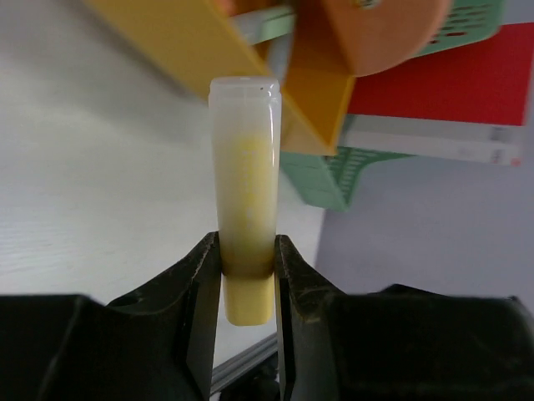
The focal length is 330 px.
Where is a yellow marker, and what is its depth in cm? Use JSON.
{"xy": [245, 166], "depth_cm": 11.4}
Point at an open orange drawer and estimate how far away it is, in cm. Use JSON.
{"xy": [175, 47], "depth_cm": 18.8}
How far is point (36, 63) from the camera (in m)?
0.241
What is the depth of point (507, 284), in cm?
65.0
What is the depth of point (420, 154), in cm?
39.1
